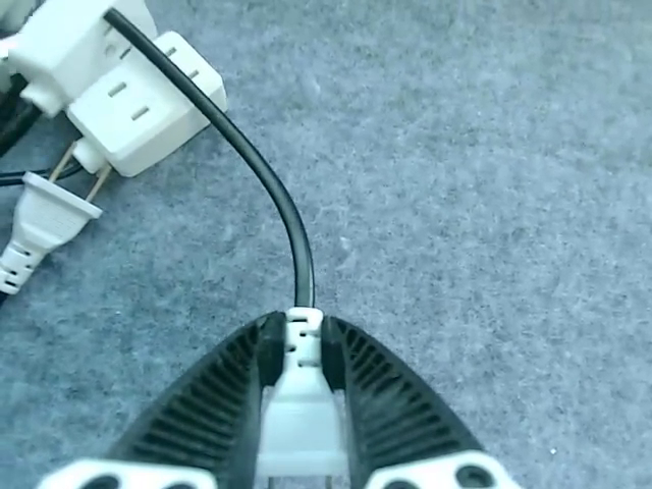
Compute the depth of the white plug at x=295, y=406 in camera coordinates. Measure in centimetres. 10.5
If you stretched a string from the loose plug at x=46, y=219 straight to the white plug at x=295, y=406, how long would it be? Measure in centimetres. 10.8
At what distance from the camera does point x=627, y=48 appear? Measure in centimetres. 22.4
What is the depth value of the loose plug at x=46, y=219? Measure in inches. 6.0
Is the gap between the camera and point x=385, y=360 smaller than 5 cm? no
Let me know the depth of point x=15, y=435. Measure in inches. 5.7
